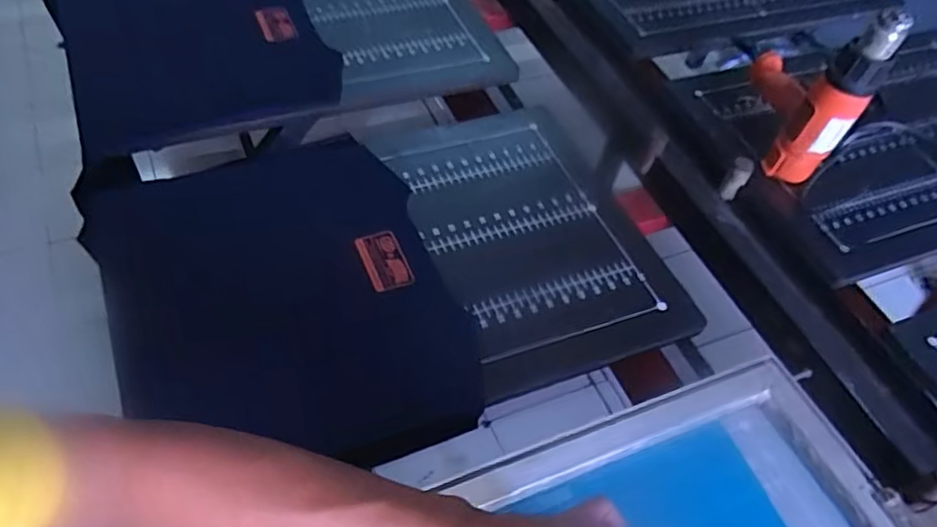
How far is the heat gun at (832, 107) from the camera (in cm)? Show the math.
Endpoints: (899, 8), (765, 175)
Actual size ≈ 27.1 cm
Size in pixels = sqrt((899 - 765)^2 + (175 - 8)^2) = 214 px
Focal length ≈ 630 px
Depth = focal length * actual size / size in pixels = 630 * 27.1 / 214 = 79.8 cm
